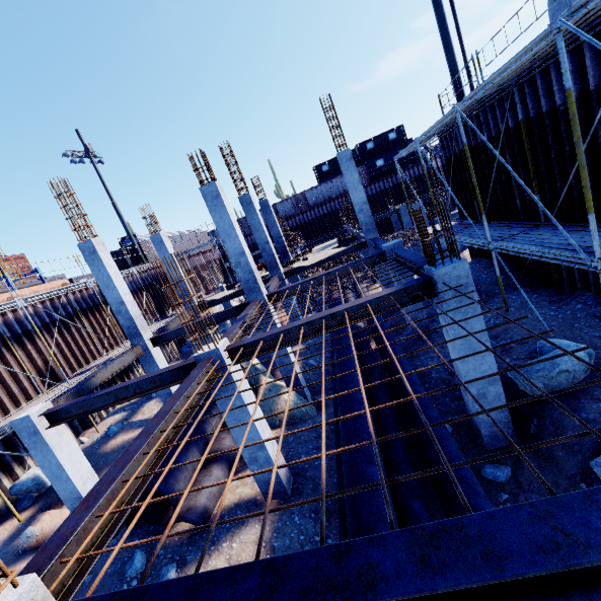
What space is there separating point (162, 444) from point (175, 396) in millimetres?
853

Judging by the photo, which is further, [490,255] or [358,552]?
[490,255]

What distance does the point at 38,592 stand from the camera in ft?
7.66

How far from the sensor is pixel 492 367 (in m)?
6.30

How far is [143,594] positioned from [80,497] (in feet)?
26.2

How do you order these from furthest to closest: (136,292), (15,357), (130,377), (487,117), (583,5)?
(136,292)
(130,377)
(15,357)
(487,117)
(583,5)

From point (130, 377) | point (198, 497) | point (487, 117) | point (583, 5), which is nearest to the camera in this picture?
point (583, 5)

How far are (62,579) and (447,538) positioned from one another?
3.30 metres

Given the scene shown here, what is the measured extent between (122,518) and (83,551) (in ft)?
1.36

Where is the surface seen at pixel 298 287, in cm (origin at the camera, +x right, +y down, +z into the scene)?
(-8, -48, 1158)

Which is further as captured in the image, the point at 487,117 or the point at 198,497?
the point at 487,117

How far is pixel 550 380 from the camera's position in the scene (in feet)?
20.8

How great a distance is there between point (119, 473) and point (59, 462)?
592 centimetres

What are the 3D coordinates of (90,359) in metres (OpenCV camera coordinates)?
(-10.98, 3.06, 16.69)

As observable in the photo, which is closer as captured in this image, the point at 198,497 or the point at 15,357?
the point at 198,497

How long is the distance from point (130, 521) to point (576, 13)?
12865mm

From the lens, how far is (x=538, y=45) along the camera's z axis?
5.61 metres

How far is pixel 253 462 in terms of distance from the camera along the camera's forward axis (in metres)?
7.26

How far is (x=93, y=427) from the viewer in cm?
1478

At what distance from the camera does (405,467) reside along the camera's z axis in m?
5.66

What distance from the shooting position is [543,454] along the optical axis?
6103 millimetres

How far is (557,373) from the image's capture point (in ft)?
20.6

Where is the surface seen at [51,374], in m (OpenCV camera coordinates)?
(-11.38, 3.36, 14.50)
